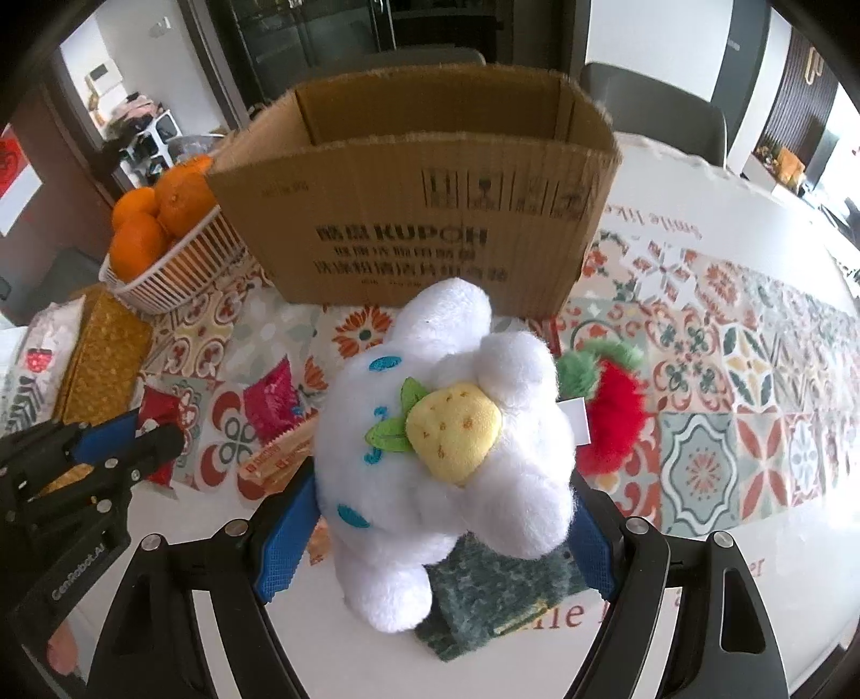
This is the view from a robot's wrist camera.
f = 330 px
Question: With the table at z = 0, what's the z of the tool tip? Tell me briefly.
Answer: The drop is 9 centimetres.

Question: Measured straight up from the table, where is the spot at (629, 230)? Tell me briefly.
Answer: It's 0 centimetres up.

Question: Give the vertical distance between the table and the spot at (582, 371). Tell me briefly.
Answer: Its height is 7 centimetres.

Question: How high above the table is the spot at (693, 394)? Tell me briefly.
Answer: It's 0 centimetres up.

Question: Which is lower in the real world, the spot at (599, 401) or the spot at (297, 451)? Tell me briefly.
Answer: The spot at (297, 451) is lower.

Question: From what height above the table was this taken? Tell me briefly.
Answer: It's 22 centimetres up.

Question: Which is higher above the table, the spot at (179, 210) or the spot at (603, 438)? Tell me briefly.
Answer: It's the spot at (179, 210).

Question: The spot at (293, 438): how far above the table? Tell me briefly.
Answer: It's 4 centimetres up.

